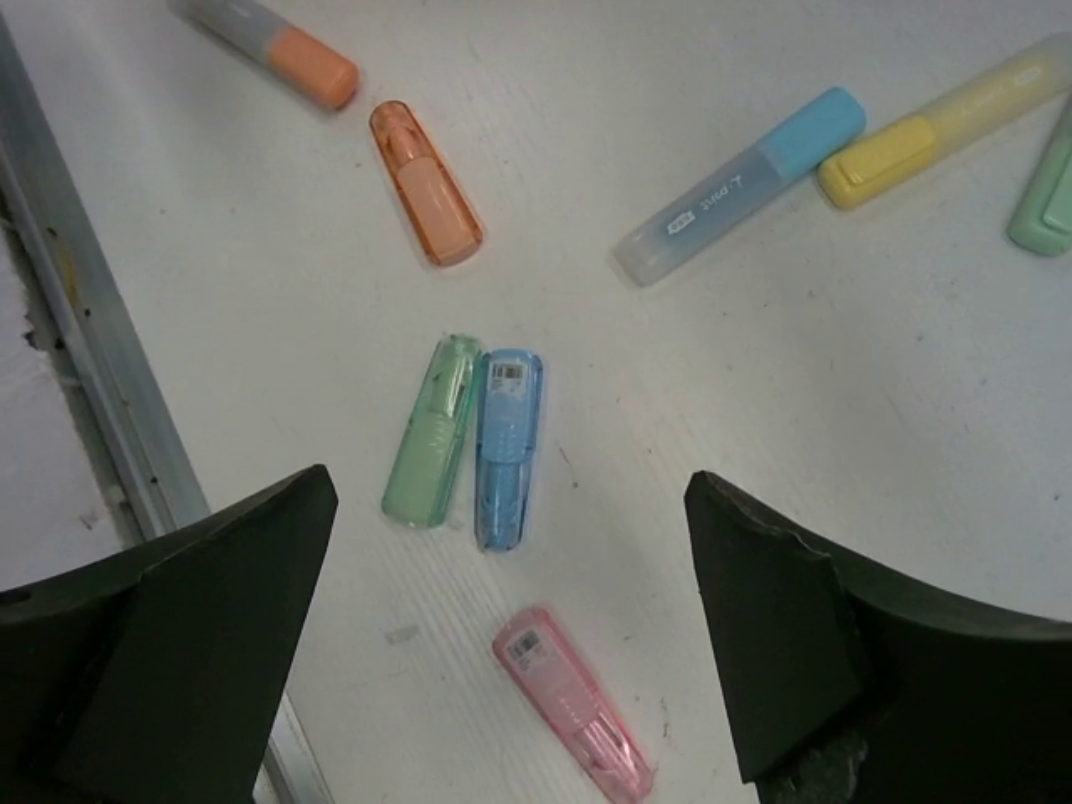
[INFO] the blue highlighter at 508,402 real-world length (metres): 0.09
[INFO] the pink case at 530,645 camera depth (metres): 0.26
